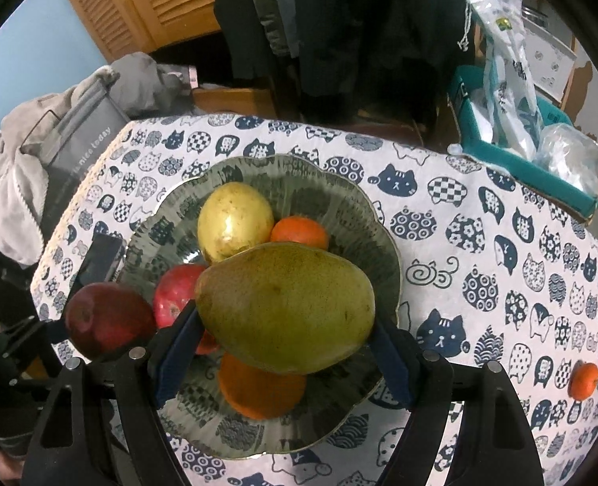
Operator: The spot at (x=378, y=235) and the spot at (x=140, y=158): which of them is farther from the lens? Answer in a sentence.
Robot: That's the spot at (x=140, y=158).
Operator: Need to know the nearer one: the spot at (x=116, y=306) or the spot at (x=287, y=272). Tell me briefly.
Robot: Closer: the spot at (x=287, y=272)
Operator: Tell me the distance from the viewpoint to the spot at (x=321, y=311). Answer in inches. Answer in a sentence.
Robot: The camera is 3.4 inches from the spot at (x=321, y=311).
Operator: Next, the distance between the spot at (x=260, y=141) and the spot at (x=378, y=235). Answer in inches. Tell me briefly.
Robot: Somewhere around 7.2 inches.
